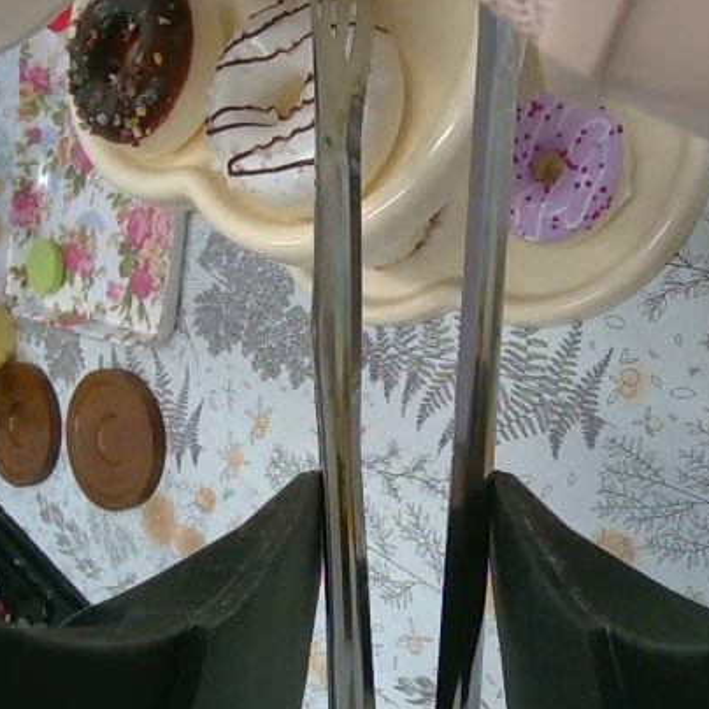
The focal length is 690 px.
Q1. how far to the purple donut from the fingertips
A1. approx. 8.1 in

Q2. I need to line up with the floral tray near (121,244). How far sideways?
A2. 8.6 in left

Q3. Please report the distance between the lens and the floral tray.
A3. approx. 20.4 in

